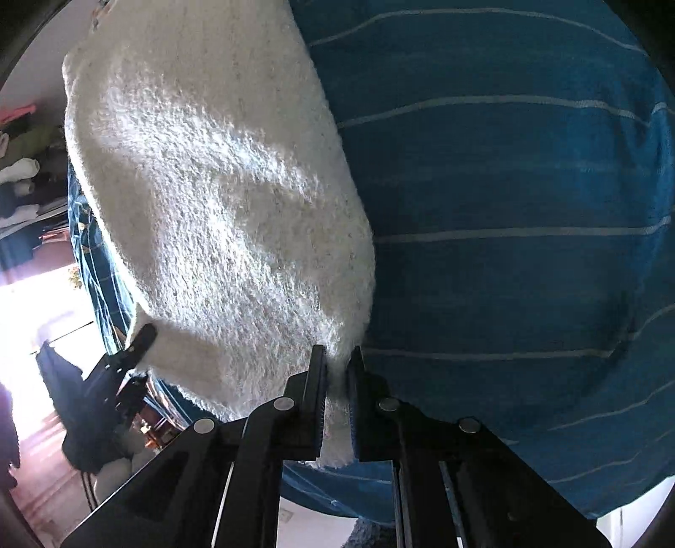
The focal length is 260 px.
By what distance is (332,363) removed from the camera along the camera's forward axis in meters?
0.114

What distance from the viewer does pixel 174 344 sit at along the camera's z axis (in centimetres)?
19.6

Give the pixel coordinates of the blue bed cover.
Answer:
(506, 211)

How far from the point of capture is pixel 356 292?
11.7 cm

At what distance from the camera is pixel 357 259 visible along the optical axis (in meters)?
0.117

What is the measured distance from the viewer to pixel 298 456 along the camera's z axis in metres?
0.065

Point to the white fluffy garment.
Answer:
[220, 202]

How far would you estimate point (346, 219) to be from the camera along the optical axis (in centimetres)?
11.4

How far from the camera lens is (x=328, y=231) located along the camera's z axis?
11.6 cm
